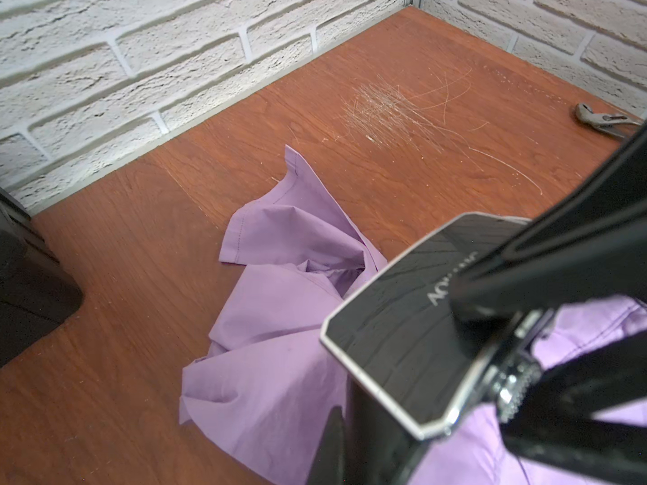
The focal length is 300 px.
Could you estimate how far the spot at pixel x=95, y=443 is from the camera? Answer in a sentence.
The distance between the lens and the spot at pixel x=95, y=443 is 28.5 centimetres.
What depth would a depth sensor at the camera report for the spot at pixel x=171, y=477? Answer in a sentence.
The spot at pixel x=171, y=477 is at a depth of 26.7 centimetres.
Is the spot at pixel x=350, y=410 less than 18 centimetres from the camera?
Yes
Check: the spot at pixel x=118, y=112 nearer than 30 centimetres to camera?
No
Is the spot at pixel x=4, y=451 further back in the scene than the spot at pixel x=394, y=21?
No
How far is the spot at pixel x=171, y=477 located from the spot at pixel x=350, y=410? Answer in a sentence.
The distance from the spot at pixel x=171, y=477 to the spot at pixel x=350, y=410 is 27.5 centimetres.
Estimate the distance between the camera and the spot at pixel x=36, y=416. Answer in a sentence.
The camera depth at the spot at pixel x=36, y=416 is 30.1 centimetres.
